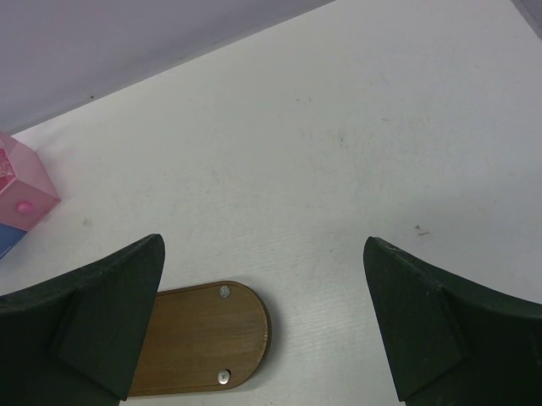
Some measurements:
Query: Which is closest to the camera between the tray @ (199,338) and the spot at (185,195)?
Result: tray @ (199,338)
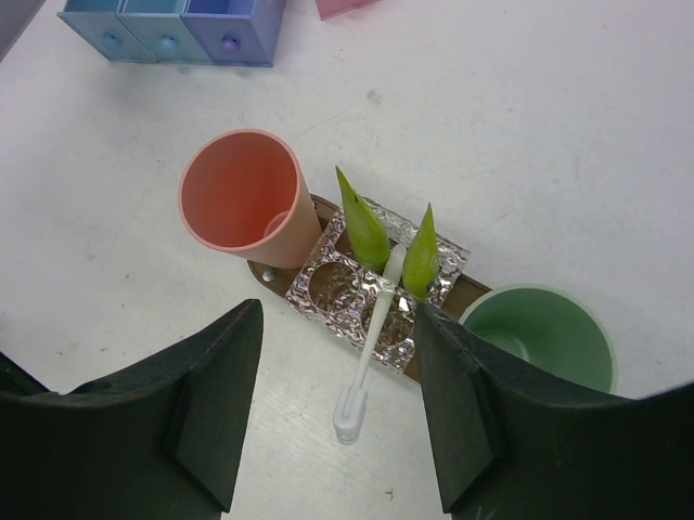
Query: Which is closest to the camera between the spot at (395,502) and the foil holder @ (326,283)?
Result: foil holder @ (326,283)
